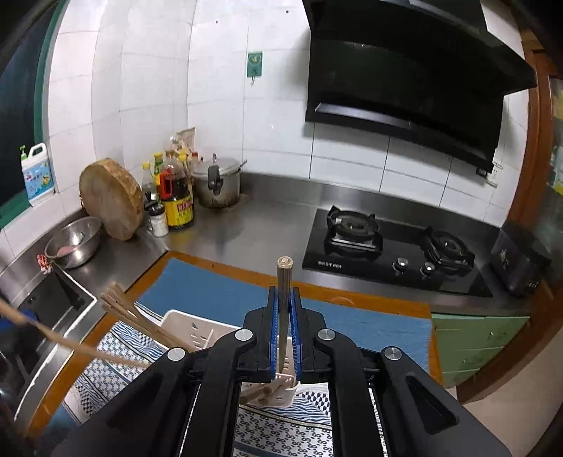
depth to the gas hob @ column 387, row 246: 73.7 centimeters.
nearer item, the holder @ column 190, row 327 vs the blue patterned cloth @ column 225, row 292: The holder.
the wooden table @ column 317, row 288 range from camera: 52.7 centimeters.
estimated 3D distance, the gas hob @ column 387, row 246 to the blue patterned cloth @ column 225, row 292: 59.2 centimeters.
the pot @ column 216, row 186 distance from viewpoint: 72.9 centimeters.
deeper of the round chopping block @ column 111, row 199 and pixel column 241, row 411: The round chopping block @ column 111, row 199.
